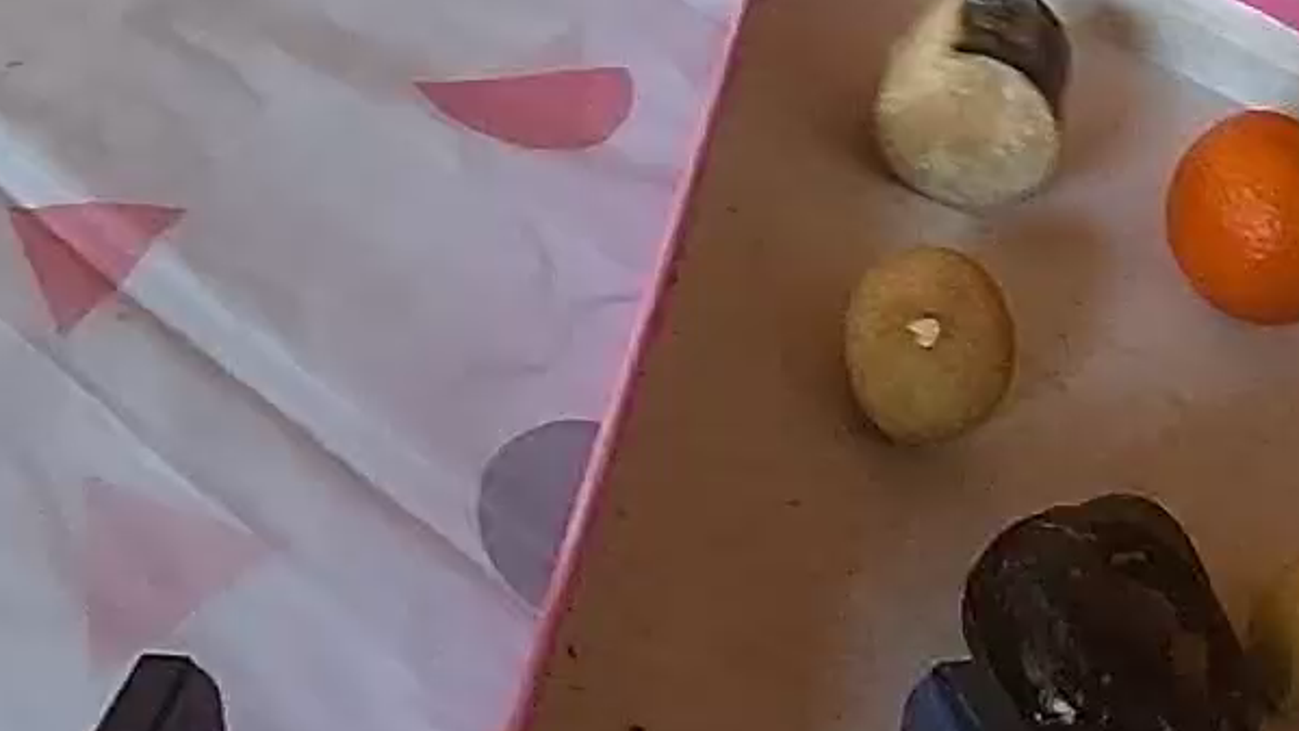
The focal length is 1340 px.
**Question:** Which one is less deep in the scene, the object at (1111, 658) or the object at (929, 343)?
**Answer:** object at (1111, 658)

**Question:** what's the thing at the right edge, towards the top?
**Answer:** an orange citrus fruit

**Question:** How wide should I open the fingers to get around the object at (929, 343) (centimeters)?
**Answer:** 2.5

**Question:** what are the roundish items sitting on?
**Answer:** a brownish surface with a pink edge

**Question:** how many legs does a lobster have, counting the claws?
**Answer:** ten

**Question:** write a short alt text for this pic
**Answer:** Fruit and other roundish items in a shallow pink-edged tray beside a patterned sheet, with dark gripper tips at the bottom.

